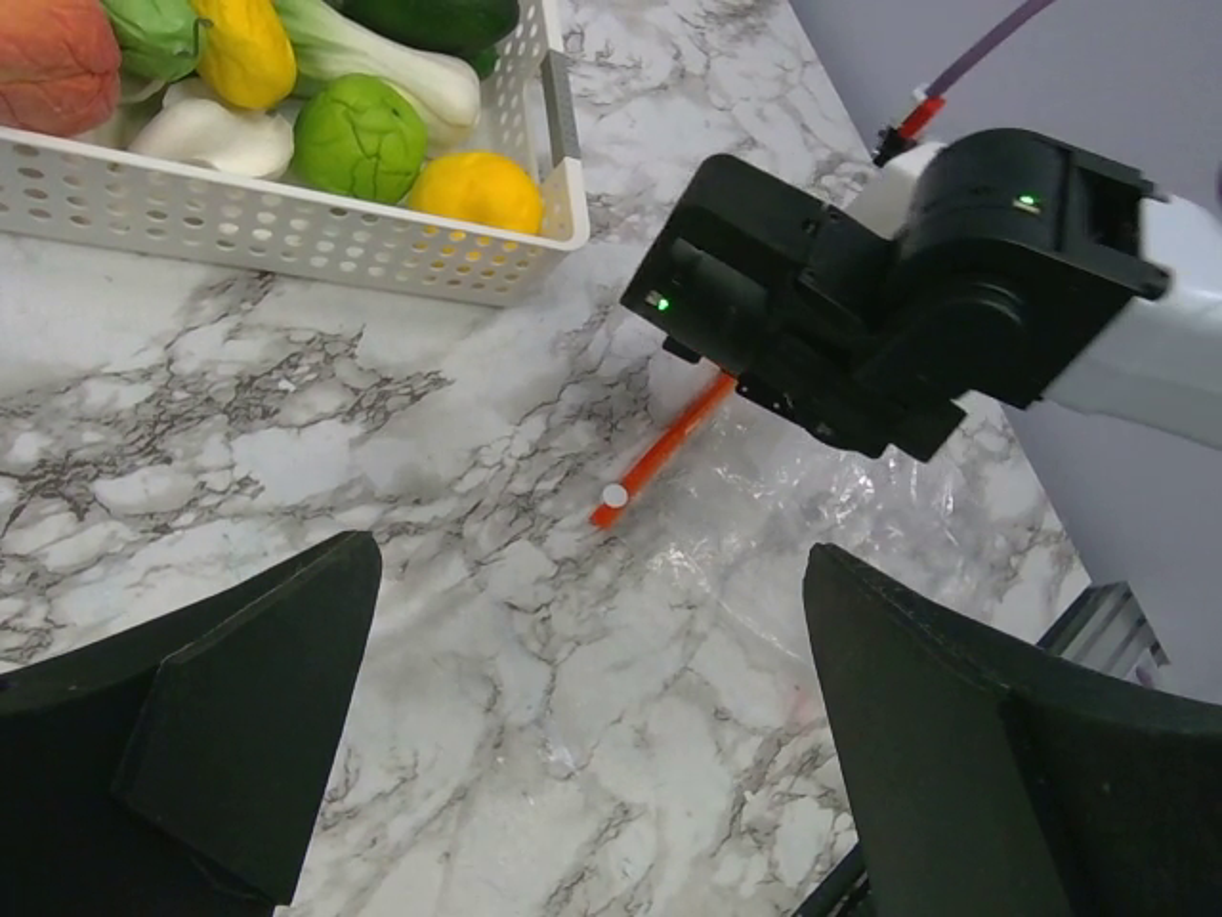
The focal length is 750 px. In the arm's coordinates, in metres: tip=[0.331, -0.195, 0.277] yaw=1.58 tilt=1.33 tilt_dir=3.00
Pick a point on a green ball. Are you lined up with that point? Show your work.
Green ball: at (358, 134)
Going straight down, the gripper lands at: (321, 695)
Error right in the picture ≈ -0.037 m, ignoring height (the point only appears right of the landing spot because of the viewpoint)
Error up in the picture ≈ 0.268 m
Picture right, in the arm's axes = (cos(yaw), sin(yaw)) = (cos(1.58), sin(1.58)) = (-0.009, 1.000)
Picture up, in the arm's axes = (-sin(yaw), cos(yaw)) = (-1.000, -0.009)
Move = error right * picture right + error up * picture up = -0.037 * (-0.009, 1.000) + 0.268 * (-1.000, -0.009) = (-0.268, -0.039) m
Goal = tip + move = (0.331, -0.195) + (-0.268, -0.039) = (0.063, -0.234) m
Length of the move = sqrt((-0.268)^2 + (-0.039)^2) = 0.271 m
Lined up (within 0.02 m)? 0.271 >= 0.02, so no
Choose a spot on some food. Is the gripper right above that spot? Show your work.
Food: at (485, 190)
Going straight down, the gripper lands at: (321, 695)
Error right in the picture ≈ 0.032 m
Error up in the picture ≈ 0.260 m
Picture right, in the arm's axes = (cos(yaw), sin(yaw)) = (cos(1.58), sin(1.58)) = (-0.009, 1.000)
Picture up, in the arm's axes = (-sin(yaw), cos(yaw)) = (-1.000, -0.009)
Move = error right * picture right + error up * picture up = 0.032 * (-0.009, 1.000) + 0.260 * (-1.000, -0.009) = (-0.260, 0.030) m
Goal = tip + move = (0.331, -0.195) + (-0.260, 0.030) = (0.071, -0.165) m
Length of the move = sqrt((-0.260)^2 + 0.030^2) = 0.262 m
Lined up (within 0.02 m)? 0.262 >= 0.02, so no
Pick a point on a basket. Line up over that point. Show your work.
Basket: at (79, 191)
Going straight down, the gripper lands at: (321, 695)
Error right in the picture ≈ -0.140 m
Error up in the picture ≈ 0.194 m
Picture right, in the arm's axes = (cos(yaw), sin(yaw)) = (cos(1.58), sin(1.58)) = (-0.009, 1.000)
Picture up, in the arm's axes = (-sin(yaw), cos(yaw)) = (-1.000, -0.009)
Move = error right * picture right + error up * picture up = -0.140 * (-0.009, 1.000) + 0.194 * (-1.000, -0.009) = (-0.193, -0.142) m
Goal = tip + move = (0.331, -0.195) + (-0.193, -0.142) = (0.138, -0.337) m
Length of the move = sqrt((-0.193)^2 + (-0.142)^2) = 0.240 m
Lined up before the move (within 0.02 m)? 0.240 >= 0.02, so no
